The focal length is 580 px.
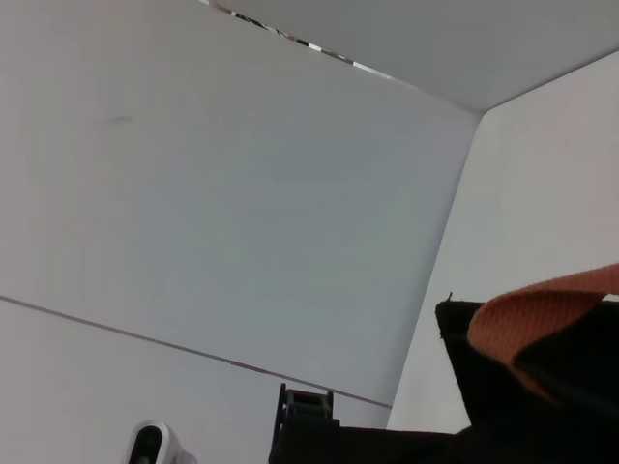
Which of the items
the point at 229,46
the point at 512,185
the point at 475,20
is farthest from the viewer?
the point at 229,46

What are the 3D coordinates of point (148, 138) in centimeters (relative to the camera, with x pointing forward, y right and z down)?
(69.8, -19.9, -11.2)

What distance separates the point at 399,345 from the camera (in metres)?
0.765

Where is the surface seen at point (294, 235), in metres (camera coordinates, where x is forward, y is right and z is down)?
(0.735, -0.027, 0.003)

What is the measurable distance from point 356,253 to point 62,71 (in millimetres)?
410

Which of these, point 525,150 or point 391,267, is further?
point 391,267

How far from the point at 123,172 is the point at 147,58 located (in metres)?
0.138

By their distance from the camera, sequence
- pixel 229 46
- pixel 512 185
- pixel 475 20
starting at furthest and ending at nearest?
pixel 229 46 > pixel 512 185 > pixel 475 20

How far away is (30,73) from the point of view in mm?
672

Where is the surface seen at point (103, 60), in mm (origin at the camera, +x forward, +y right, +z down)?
(688, -248, -201)

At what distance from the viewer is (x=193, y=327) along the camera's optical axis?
0.709 meters

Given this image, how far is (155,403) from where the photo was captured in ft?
2.293

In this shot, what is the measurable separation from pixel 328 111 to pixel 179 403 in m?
0.403

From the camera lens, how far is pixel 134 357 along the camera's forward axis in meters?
0.694

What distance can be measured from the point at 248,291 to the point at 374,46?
331 mm

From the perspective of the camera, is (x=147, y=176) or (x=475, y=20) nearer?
(x=475, y=20)

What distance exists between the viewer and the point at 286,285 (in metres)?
0.734

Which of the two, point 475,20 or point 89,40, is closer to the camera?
point 475,20

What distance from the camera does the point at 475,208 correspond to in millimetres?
707

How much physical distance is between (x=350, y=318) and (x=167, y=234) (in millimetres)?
252

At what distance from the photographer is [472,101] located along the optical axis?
75.3 cm

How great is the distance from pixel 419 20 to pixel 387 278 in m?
0.318

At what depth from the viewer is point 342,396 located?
2.459 feet
